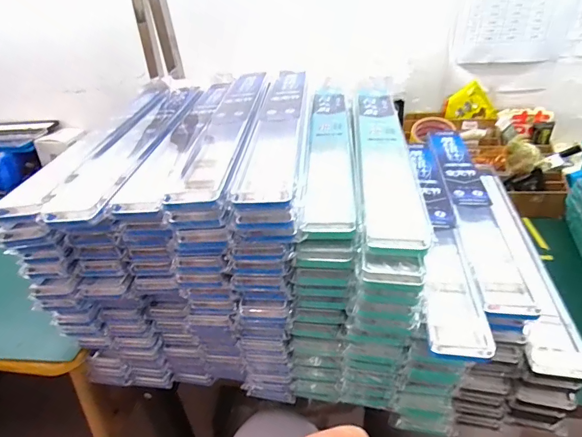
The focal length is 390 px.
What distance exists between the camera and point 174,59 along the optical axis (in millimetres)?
761

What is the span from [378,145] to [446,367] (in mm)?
274

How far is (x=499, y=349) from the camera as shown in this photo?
1.408 feet

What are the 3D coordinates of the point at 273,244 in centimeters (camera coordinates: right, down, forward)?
(-1.8, 2.4, 37.1)

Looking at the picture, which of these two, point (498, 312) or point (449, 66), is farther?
point (449, 66)

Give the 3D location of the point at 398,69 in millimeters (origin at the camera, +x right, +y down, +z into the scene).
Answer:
(228, -318, 851)

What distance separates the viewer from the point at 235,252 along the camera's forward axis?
384 millimetres

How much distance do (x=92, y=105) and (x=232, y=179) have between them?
868mm

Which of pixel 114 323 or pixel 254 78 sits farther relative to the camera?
pixel 254 78

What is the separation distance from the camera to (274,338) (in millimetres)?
452

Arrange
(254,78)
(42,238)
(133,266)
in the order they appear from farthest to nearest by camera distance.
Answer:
(254,78)
(133,266)
(42,238)

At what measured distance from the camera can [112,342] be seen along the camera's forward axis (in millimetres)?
503

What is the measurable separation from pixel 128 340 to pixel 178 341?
0.067m

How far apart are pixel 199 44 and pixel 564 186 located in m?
0.758

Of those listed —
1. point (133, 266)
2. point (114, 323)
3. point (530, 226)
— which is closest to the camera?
point (133, 266)

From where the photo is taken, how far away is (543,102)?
2.807ft

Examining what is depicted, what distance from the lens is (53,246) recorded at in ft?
1.378

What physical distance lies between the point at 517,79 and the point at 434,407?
71.5cm

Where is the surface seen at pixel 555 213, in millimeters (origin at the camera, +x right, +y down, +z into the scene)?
(502, -10, 775)

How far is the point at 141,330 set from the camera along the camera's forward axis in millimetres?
496

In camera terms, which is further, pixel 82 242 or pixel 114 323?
pixel 114 323

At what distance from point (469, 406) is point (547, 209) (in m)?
0.493

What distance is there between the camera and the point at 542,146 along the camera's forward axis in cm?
84.0
